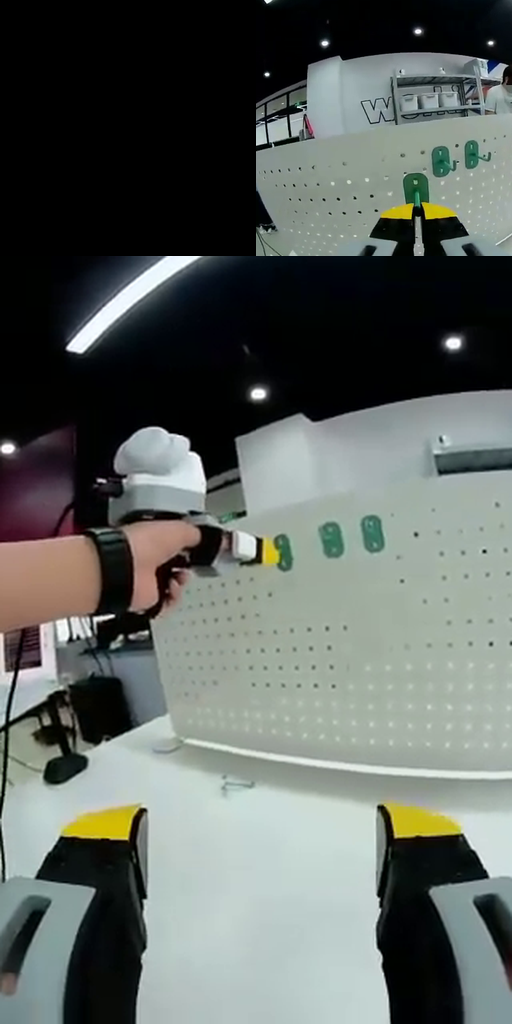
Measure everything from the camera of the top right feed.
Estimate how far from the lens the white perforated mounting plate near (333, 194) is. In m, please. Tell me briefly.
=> 0.18 metres.
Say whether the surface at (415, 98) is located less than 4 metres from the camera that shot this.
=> Yes
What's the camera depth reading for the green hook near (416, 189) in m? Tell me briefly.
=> Roughly 0.12 metres from the viewpoint.
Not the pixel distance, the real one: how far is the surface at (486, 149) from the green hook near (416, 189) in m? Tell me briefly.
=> roughly 0.14 metres
